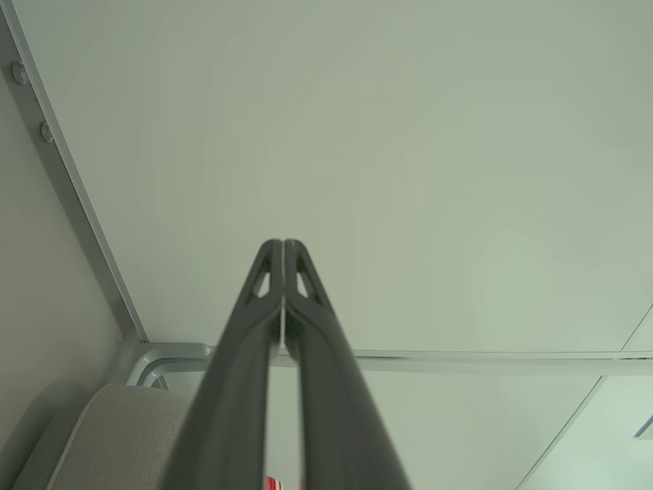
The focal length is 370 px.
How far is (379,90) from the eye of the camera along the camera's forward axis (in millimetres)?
531

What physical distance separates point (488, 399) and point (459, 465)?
337 millimetres

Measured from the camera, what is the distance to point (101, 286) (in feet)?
2.549

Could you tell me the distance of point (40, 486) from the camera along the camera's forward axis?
0.507 m

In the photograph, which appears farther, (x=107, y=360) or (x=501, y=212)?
(x=107, y=360)

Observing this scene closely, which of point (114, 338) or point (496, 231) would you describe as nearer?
point (496, 231)

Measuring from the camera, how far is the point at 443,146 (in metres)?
0.579

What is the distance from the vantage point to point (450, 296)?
2.516ft

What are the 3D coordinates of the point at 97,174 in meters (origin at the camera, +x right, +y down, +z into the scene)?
(-0.408, -0.127, 0.590)

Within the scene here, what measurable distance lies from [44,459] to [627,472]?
4.911ft

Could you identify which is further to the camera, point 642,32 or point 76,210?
point 76,210

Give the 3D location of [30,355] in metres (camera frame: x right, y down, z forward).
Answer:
(-0.517, 0.197, 0.563)

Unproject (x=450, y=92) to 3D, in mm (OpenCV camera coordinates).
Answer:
(175, -217, 531)

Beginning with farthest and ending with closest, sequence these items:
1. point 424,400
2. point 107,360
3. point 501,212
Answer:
point 424,400 > point 107,360 > point 501,212

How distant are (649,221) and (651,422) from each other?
64.0cm

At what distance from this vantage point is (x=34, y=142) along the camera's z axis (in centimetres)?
57.0

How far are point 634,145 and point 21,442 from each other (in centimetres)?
107.9

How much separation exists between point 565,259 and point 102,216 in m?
0.855

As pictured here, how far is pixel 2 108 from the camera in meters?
0.498

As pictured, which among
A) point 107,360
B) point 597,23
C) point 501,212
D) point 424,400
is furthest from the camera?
point 424,400

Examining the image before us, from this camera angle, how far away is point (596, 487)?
3.928ft

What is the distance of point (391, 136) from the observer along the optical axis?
1.877 feet

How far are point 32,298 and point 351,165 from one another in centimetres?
60.4
